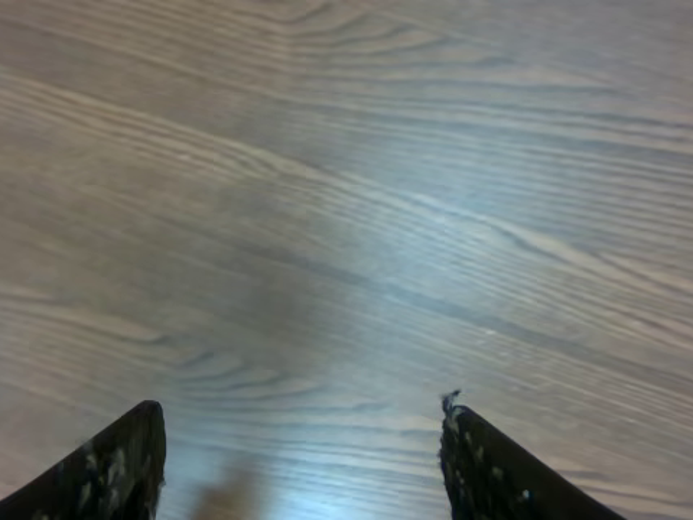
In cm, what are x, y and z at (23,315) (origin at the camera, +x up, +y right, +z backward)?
(-4.5, -26.2, -35.8)

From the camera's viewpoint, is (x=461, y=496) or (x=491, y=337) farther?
(x=491, y=337)

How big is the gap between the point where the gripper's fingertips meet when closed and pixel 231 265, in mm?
282

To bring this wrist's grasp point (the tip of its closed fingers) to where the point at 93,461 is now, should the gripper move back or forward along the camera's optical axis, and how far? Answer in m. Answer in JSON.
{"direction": "back", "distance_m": 0.030}

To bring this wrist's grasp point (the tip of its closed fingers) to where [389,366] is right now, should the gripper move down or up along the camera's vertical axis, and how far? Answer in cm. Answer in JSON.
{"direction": "down", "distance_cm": 4.9}

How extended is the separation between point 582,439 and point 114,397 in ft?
1.23

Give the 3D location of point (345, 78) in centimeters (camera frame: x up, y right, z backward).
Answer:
(13.9, -0.1, -36.1)

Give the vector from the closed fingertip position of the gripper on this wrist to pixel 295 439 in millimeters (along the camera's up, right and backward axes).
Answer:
(-110, -33, -277)

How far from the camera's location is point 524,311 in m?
0.37

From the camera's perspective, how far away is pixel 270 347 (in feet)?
1.21

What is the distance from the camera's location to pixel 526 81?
0.37 meters

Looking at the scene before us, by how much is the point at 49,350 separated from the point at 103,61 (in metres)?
0.23

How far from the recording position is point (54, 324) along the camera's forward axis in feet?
1.18

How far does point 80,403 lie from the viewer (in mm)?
364

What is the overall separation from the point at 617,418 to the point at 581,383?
0.130ft

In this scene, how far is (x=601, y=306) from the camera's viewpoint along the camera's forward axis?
37.7 centimetres

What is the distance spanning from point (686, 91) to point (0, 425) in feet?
1.97

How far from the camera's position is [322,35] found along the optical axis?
359mm

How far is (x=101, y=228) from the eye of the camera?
35.8 cm

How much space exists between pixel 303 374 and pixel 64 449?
8.21 inches

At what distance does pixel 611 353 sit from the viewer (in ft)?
1.24

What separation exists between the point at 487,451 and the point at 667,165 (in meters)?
0.39

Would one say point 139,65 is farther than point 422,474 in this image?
No

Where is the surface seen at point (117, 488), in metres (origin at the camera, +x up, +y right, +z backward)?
(-0.037, -0.037, -0.072)

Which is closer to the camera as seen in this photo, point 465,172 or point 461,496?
point 461,496
